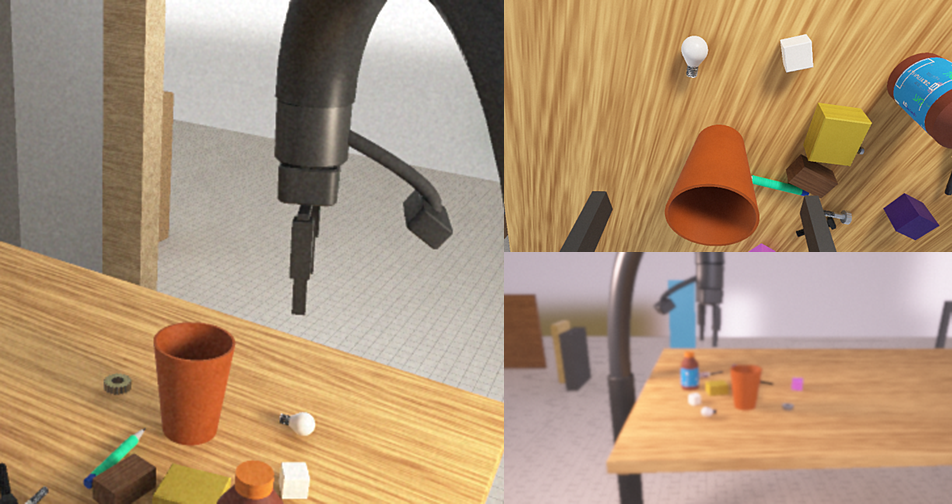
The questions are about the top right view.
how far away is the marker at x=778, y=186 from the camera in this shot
About 36.2 cm
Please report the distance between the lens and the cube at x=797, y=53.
About 24.8 cm
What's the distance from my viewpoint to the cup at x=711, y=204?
About 30.5 cm
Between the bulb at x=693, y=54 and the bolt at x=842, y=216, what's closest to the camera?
The bulb
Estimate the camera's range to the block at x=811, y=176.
About 33.2 cm
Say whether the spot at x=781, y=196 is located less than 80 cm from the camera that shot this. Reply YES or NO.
YES
